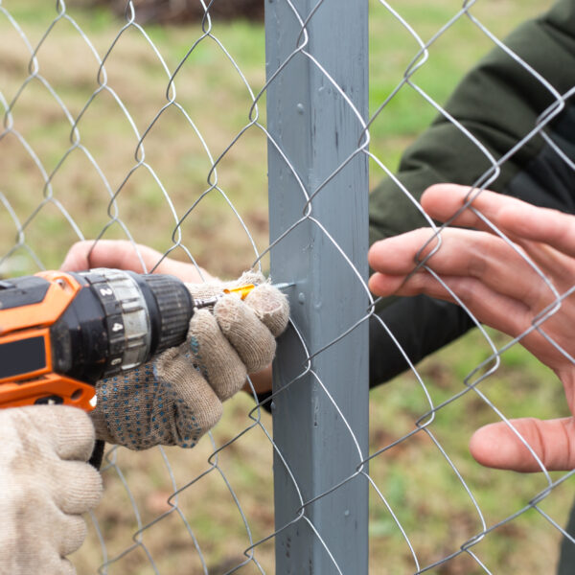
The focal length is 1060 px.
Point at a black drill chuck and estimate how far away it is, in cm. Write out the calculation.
Location: (119, 322)
Edge pixels: (53, 354), (187, 290)
Apparent size = sqrt((187 - 53)**2 + (354 - 290)**2) = 148 px
Physical size ~ 7.5 cm
Depth = focal length * physical size / apparent size = 1060 * 7.5 / 148 = 53.7 cm
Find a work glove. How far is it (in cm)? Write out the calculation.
Location: (195, 370)
Edge pixels: (112, 443), (281, 293)
Apparent size = sqrt((281 - 112)**2 + (443 - 293)**2) = 226 px
Physical size ~ 12.0 cm
Depth = focal length * physical size / apparent size = 1060 * 12.0 / 226 = 56.3 cm
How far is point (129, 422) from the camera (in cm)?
59.5
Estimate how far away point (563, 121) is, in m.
0.746
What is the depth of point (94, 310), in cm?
53.0
